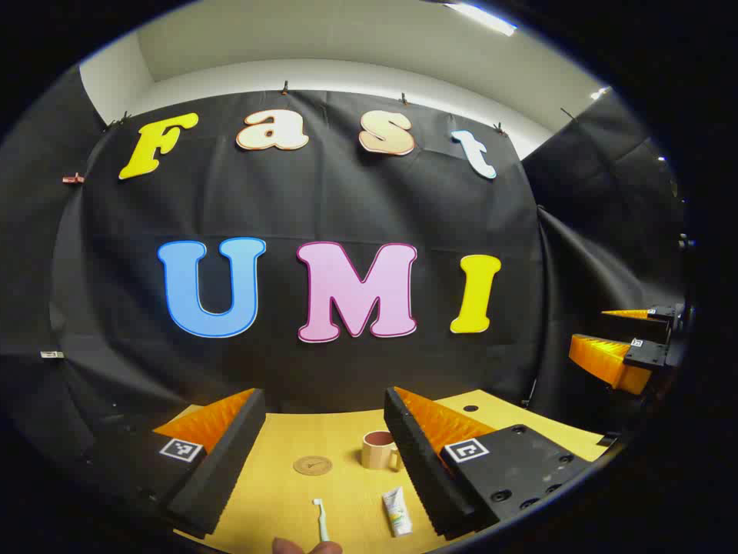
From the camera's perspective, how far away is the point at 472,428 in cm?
8.3

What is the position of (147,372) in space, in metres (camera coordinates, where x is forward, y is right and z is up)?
(0.491, -0.698, -0.358)

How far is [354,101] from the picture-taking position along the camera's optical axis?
711 millimetres

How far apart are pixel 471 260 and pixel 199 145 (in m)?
1.020

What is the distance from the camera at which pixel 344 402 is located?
0.691 meters

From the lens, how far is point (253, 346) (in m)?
0.622

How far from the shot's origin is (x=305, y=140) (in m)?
0.655

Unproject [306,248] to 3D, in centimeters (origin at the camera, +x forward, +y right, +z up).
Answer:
(65.2, -16.9, 8.8)

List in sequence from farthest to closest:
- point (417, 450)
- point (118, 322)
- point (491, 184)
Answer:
1. point (491, 184)
2. point (118, 322)
3. point (417, 450)

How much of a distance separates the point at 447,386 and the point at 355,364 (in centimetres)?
35.6

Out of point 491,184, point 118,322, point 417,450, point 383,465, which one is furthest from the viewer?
point 491,184

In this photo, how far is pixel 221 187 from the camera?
59.3 centimetres

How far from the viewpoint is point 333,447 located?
1.626ft

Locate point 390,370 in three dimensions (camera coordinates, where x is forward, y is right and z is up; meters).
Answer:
(0.724, 0.078, -0.331)

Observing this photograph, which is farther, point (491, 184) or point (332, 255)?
point (491, 184)

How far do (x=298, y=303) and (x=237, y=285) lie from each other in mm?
181

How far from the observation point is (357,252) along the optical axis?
26.96 inches

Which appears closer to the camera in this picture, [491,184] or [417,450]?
[417,450]

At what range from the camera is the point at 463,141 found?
78.1 cm

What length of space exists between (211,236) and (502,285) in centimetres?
96.4

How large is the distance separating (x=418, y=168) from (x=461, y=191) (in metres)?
0.174

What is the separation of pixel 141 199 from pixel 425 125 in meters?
1.075

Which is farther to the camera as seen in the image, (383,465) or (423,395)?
(423,395)
